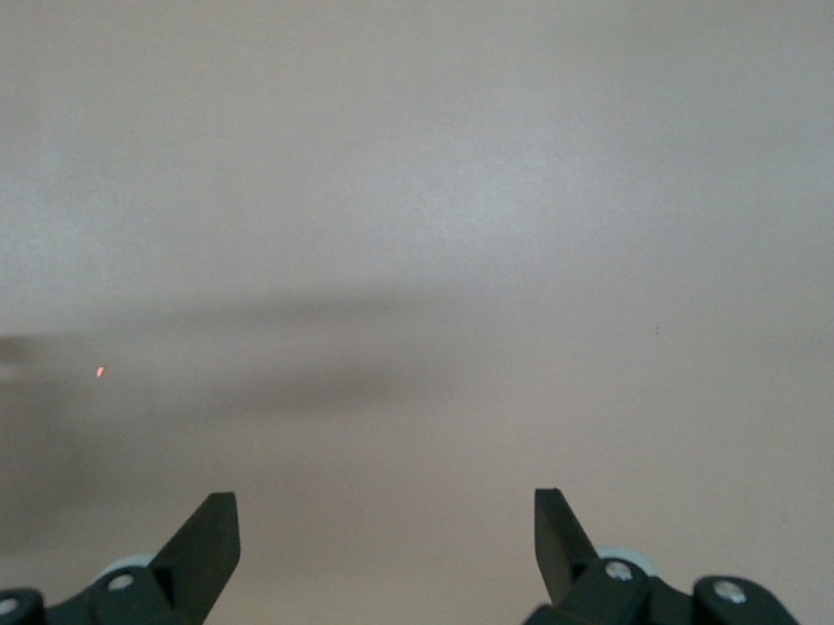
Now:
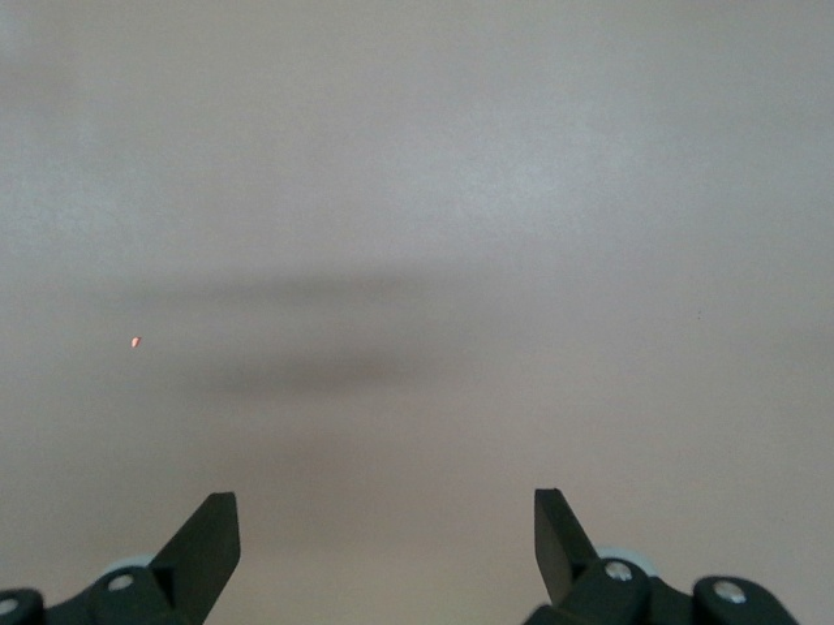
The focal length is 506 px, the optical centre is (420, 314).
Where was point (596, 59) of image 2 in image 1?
[548, 88]
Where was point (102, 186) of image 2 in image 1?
[65, 217]
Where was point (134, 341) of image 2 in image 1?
[100, 371]
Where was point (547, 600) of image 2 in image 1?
on the gripper
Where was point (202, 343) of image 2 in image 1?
[169, 370]
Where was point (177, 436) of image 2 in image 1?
[144, 466]
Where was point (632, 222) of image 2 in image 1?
[589, 242]
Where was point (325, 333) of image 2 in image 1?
[292, 358]
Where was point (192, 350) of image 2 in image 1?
[158, 378]
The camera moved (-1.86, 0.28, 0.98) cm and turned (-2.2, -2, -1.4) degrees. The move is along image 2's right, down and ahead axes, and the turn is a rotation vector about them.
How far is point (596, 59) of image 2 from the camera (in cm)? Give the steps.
In image 1: (548, 88)
Lens distortion: small
With the camera's turn undone = (548, 88) rotated by (2.2, 2, 1.4) degrees = (575, 65)
Shift in x = 575 - 596 = -21 px
Pixels from centre = 575 - 420 = 155 px
Depth = (focal length · move right - pixels from centre · move ahead) / shift = (506 · (-1.86) - 155 · 0.98) / (-21) = (-941.16 - 151.9) / (-21) = -1093.06 / (-21) = 52.1 cm
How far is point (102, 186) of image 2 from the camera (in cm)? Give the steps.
In image 1: (65, 217)
Lens distortion: small
With the camera's turn undone = (65, 217) rotated by (2.2, 2, 1.4) degrees = (91, 191)
Shift in x = 91 - 102 = -11 px
Pixels from centre = 91 - 420 = -329 px
Depth = (focal length · move right - pixels from centre · move ahead) / shift = (506 · (-1.86) - (-329) · 0.98) / (-11) = (-941.16 - (-322.42)) / (-11) = -618.74 / (-11) = 56.2 cm
